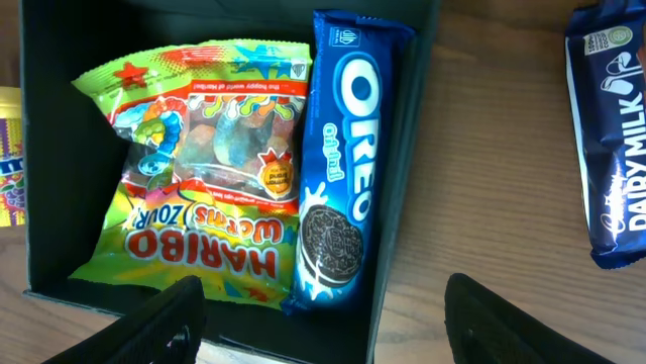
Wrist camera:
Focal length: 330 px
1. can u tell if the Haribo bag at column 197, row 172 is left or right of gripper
Left.
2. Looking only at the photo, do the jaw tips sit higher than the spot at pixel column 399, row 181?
No.
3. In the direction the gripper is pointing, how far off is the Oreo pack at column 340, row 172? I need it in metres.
About 0.093 metres.
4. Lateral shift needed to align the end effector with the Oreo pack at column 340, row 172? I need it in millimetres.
Right 11 millimetres.
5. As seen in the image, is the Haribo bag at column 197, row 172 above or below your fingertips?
Above.
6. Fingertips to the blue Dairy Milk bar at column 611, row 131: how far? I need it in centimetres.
About 18.1 centimetres.
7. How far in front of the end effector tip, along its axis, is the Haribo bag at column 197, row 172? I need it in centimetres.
About 12.3 centimetres.
